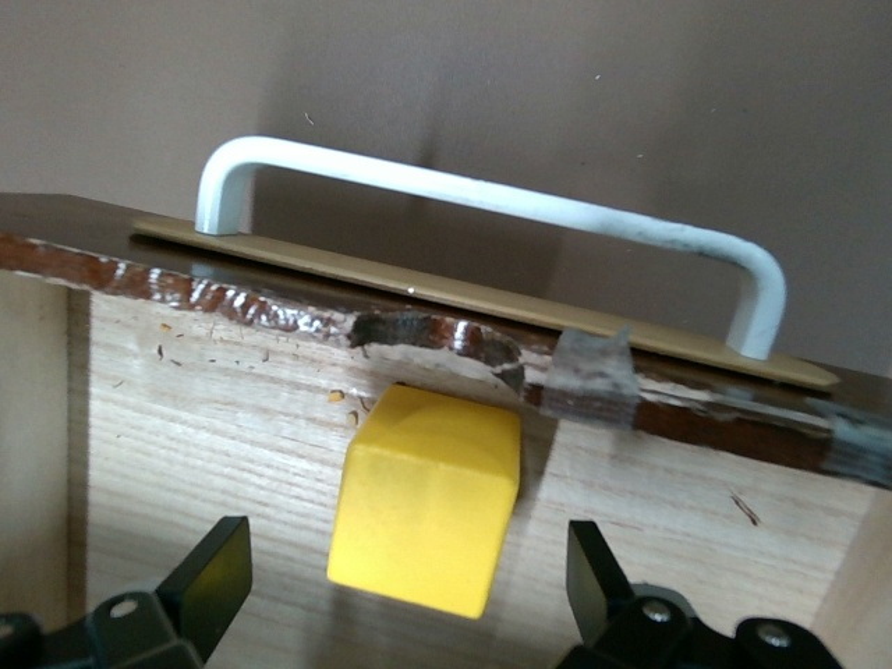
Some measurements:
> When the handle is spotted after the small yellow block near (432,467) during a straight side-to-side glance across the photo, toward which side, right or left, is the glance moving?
left
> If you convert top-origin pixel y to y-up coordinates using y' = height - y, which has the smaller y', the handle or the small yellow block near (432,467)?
the small yellow block
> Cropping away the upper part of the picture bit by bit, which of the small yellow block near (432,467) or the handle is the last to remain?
the small yellow block
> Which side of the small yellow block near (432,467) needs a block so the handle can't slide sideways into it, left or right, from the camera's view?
left
